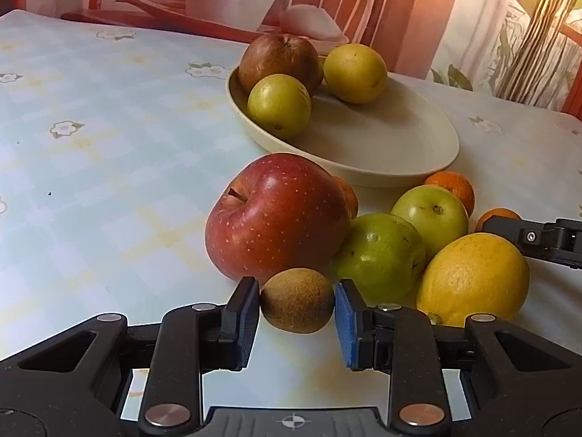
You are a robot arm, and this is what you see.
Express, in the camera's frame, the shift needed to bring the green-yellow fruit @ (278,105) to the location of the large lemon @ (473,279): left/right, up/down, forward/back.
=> 3.7 inches right, 3.9 inches down, 4.3 inches back
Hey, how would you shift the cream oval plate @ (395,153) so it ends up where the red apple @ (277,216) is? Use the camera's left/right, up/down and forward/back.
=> 3.5 inches left, 1.5 inches down, 6.4 inches back
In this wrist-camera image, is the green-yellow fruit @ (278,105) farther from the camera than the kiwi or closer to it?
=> farther
